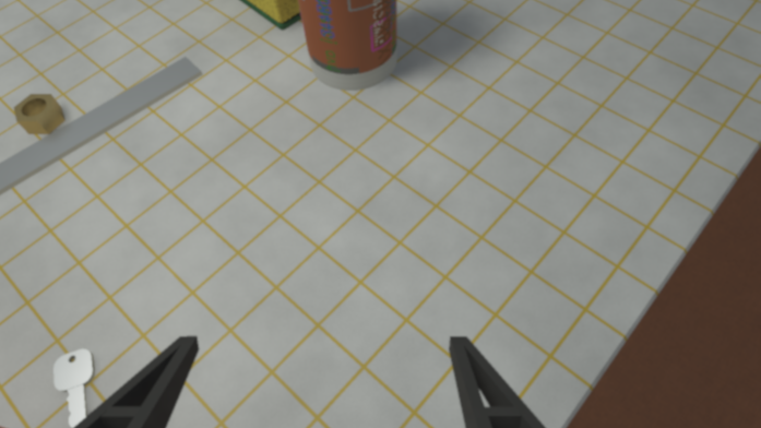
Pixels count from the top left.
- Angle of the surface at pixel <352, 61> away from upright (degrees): 0 degrees
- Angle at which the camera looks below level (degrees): 58 degrees
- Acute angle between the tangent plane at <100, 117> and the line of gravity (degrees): 90 degrees
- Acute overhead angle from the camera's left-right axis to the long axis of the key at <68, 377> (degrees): 69 degrees
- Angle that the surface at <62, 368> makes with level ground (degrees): 0 degrees
